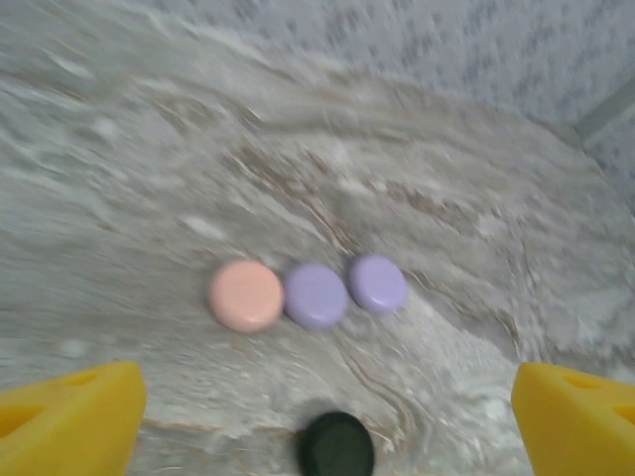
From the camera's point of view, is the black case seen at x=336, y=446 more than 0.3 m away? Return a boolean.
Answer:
False
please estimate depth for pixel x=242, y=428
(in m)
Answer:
0.233 m.
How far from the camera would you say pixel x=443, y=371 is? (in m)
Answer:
0.313 m.
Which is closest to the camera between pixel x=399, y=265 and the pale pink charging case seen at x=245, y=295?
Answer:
The pale pink charging case seen at x=245, y=295.
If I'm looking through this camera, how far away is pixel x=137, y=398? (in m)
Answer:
0.093 m.
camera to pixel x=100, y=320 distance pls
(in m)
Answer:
0.231 m.
